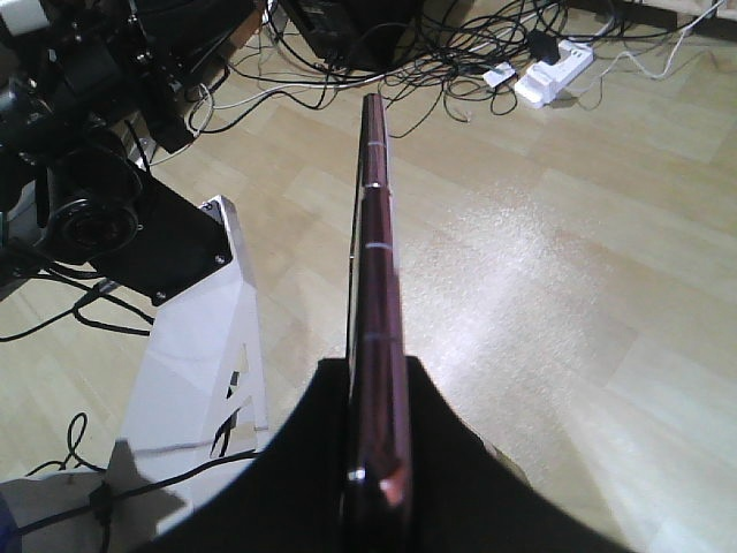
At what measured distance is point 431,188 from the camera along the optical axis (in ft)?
4.667

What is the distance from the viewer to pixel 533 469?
1063mm

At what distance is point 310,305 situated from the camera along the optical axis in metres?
1.405

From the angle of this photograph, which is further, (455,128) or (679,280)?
(455,128)

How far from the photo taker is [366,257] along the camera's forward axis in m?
0.120

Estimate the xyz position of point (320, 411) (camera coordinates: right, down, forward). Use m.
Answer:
(-0.009, 0.025, 0.091)

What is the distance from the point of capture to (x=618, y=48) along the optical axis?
1.391 metres

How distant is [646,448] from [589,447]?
0.306ft

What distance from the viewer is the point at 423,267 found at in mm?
1333

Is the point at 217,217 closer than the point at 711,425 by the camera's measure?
Yes

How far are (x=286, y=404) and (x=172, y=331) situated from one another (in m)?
0.734

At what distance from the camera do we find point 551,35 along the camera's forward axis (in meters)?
1.477

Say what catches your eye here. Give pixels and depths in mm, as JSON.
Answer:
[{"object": "phone", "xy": [374, 265], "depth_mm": 116}]

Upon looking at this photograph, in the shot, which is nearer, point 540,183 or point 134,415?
point 134,415

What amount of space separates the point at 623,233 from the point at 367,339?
120.8 cm

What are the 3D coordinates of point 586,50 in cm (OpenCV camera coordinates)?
(51.1, -50.3, 141.1)

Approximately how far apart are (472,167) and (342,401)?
1.349 meters

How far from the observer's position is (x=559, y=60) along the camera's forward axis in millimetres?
1429
